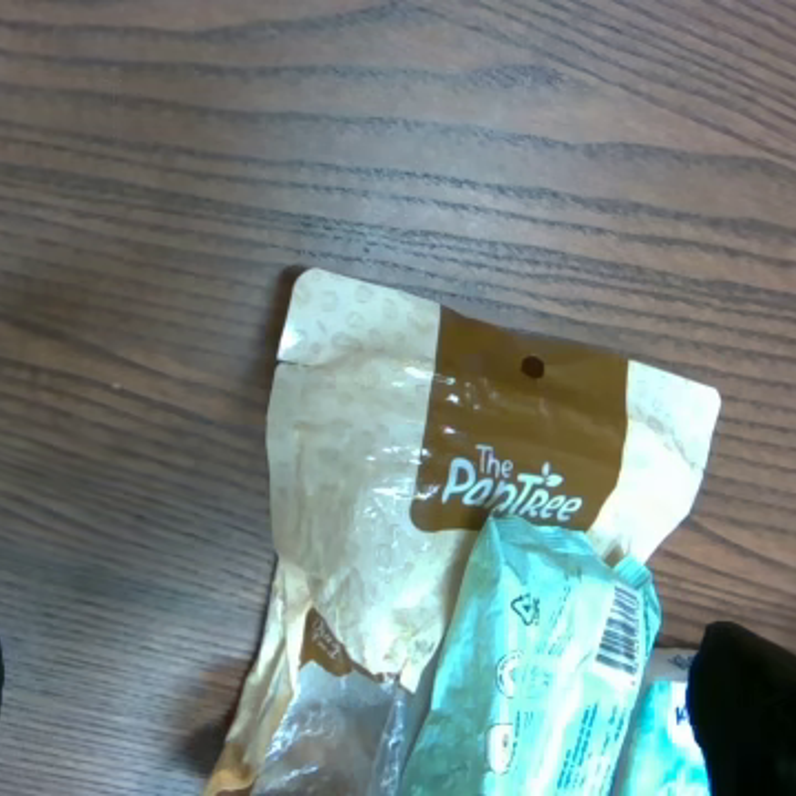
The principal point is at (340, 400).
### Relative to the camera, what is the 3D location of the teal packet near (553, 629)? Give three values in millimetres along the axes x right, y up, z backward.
60, -64, -201

